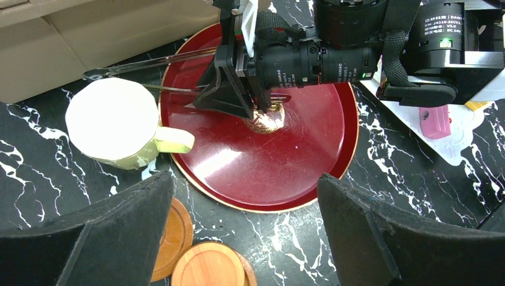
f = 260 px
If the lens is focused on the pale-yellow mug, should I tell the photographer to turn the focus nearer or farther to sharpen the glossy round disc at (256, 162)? farther
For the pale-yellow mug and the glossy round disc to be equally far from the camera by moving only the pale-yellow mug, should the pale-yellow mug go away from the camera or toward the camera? away from the camera
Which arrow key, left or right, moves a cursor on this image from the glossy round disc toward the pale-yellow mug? left
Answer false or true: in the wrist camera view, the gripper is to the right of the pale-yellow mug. true
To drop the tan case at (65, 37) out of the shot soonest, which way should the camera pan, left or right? right
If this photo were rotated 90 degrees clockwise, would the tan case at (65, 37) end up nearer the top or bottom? top
